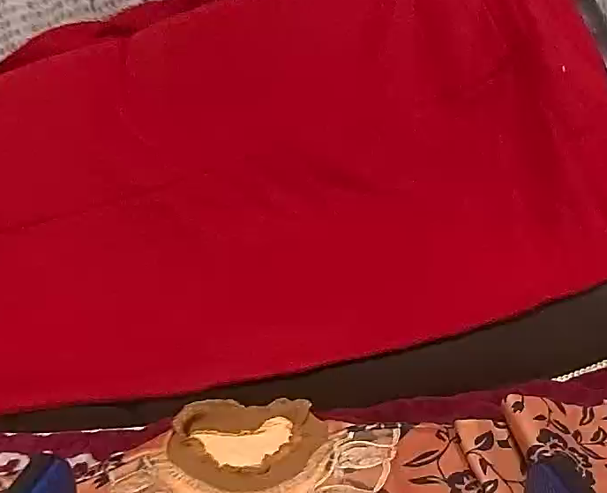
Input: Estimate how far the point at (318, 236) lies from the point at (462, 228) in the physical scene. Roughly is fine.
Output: 7 inches
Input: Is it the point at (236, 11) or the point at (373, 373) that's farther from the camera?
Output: the point at (236, 11)
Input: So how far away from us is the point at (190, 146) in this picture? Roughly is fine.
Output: 27 inches
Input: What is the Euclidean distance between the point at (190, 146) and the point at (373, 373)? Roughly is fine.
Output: 15 inches
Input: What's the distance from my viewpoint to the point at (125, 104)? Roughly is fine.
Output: 29 inches
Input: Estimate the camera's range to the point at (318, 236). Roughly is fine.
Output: 25 inches
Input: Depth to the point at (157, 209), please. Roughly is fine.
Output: 27 inches
